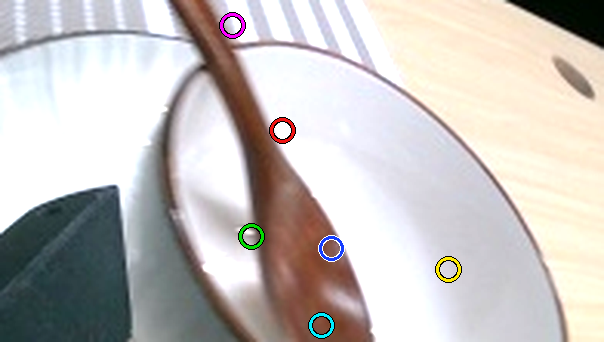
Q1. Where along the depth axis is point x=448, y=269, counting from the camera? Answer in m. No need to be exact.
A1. 0.20 meters

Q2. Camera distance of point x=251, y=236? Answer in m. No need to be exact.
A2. 0.18 meters

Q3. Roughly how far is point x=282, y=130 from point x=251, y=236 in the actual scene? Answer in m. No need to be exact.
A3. 0.03 meters

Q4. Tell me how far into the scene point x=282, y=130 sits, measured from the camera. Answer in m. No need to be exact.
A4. 0.19 meters

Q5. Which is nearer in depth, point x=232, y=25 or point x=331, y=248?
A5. point x=331, y=248

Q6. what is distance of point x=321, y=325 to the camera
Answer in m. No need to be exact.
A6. 0.18 meters

